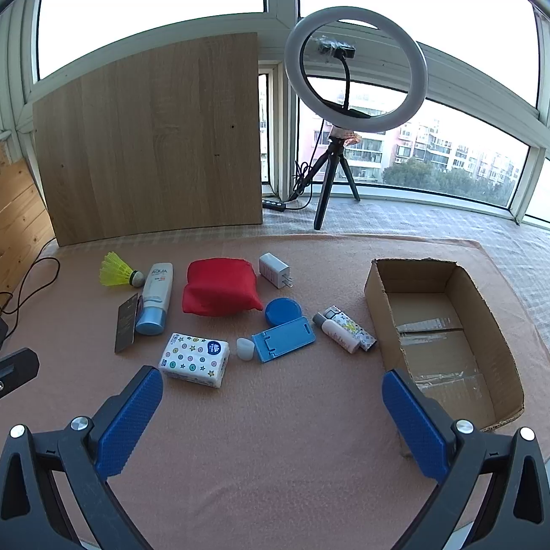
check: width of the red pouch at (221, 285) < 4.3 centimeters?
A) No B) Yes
A
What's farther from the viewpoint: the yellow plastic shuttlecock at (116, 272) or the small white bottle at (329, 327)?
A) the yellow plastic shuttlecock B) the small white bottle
A
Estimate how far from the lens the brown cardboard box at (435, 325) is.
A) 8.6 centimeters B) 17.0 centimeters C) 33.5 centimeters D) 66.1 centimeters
C
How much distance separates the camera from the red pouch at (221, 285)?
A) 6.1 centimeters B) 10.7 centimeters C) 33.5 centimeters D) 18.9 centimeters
C
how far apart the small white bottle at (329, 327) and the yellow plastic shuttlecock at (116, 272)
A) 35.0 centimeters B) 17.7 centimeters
A
